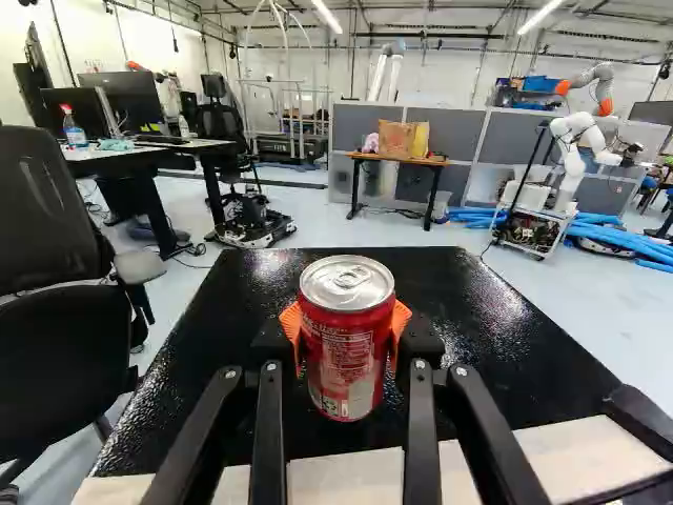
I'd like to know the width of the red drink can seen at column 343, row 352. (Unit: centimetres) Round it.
Somewhere near 5 cm.

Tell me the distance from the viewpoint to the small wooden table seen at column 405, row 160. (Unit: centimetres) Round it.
Its depth is about 230 cm.

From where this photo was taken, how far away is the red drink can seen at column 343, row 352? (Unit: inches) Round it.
Maybe 6 in.

